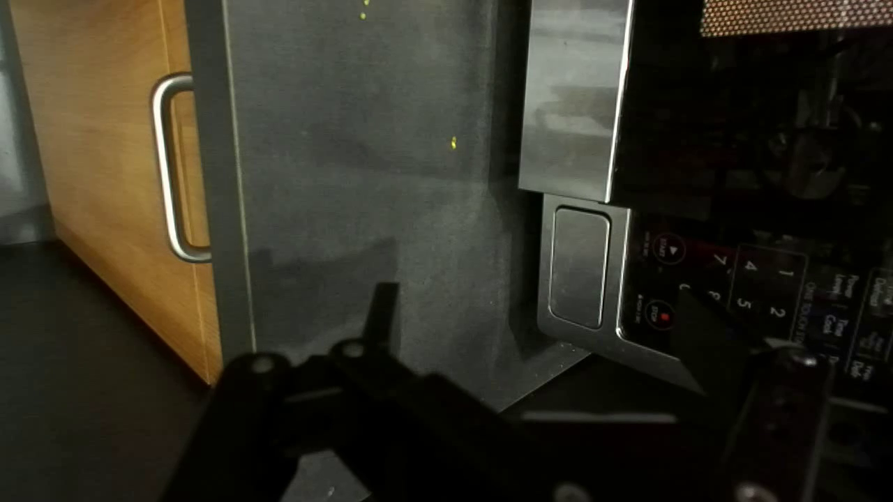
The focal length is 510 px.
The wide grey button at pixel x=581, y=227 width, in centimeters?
Just about 3.1 cm.
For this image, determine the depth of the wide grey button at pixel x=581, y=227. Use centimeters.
It's 28.1 cm away.
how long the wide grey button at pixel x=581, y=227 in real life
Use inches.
I'd put the wide grey button at pixel x=581, y=227 at 2.6 in.
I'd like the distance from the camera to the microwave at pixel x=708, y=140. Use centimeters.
The camera is 22.1 cm from the microwave at pixel x=708, y=140.
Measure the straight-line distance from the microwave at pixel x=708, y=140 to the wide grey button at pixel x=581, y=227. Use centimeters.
My estimate is 7.9 cm.
